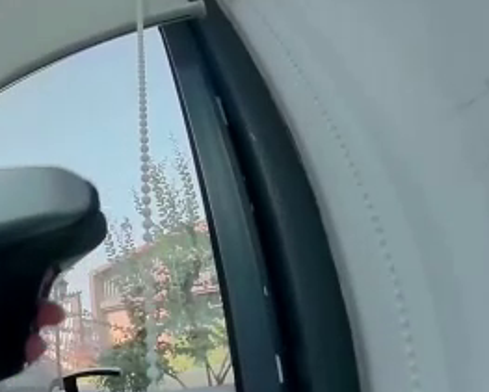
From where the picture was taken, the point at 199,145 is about 12 inches away.
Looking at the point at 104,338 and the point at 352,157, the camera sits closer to the point at 352,157.
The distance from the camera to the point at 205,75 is 15 inches.
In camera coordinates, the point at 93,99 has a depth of 21 inches.
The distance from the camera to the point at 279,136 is 11 inches.
